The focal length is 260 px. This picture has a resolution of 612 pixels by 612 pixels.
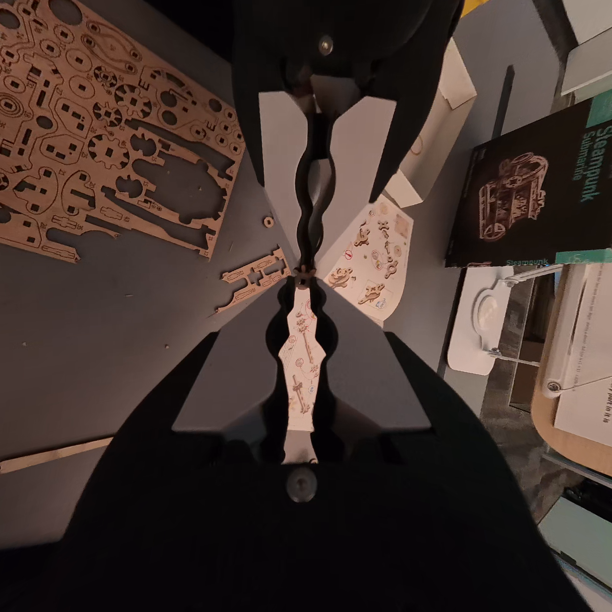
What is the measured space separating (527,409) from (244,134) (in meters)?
2.911

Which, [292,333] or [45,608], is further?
[292,333]

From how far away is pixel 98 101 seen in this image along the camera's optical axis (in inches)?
7.00

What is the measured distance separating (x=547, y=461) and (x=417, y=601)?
4.409 metres

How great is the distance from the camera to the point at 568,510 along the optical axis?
3.108 metres

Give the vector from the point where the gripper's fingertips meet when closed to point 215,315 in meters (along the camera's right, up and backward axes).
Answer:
(-0.081, -0.022, -0.081)

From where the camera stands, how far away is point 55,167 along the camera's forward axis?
170 mm

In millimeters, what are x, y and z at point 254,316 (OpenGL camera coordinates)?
(-21, -4, -104)

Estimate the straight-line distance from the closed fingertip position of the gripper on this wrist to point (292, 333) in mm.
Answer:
130

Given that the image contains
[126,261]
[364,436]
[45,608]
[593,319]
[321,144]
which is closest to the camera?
[45,608]

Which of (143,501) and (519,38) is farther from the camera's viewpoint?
(519,38)

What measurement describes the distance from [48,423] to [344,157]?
260 millimetres

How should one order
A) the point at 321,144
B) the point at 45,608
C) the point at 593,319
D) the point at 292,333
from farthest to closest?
the point at 593,319 → the point at 292,333 → the point at 321,144 → the point at 45,608

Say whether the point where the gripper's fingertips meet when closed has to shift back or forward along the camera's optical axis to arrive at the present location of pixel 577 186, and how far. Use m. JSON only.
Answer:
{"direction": "forward", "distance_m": 0.132}

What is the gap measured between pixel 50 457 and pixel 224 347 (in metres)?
0.201

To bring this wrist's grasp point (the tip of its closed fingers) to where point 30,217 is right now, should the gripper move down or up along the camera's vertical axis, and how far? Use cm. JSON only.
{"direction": "up", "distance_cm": 4.4}

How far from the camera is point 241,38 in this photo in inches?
4.36

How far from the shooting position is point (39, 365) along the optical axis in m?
0.177

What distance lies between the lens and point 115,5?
17.9cm

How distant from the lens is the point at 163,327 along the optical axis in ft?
0.701

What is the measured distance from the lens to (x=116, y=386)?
20.1cm

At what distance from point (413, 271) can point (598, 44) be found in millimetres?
3565

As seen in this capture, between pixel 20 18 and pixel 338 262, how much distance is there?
274mm

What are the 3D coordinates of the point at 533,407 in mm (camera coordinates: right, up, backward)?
(285, -127, -322)

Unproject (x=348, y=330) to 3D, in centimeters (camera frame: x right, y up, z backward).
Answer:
(1.6, -0.9, -9.7)

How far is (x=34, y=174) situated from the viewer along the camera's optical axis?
16.5 cm

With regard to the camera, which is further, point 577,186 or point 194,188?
point 577,186
